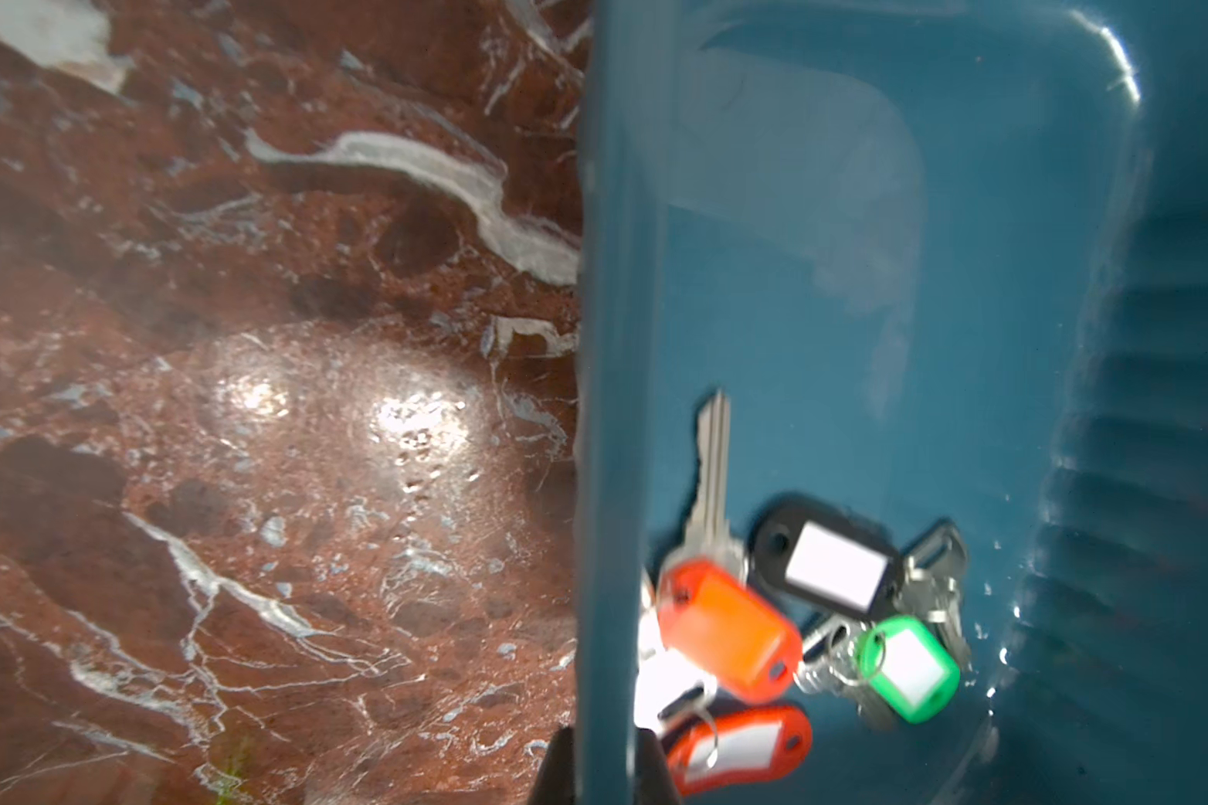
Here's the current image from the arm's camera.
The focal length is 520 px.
Query: Would moving the black-tagged key at (820, 558) left or right bring it to the horizontal centre of the image?
Result: Left.
Query: Please state whether the red-tagged key at (774, 738) is down or up from the black-tagged key at (820, 558) in the image frame.
Result: Down.
Query: camera fixed. does the green-tagged key at (908, 667) move left or right to get centred horizontally?
Result: Left.
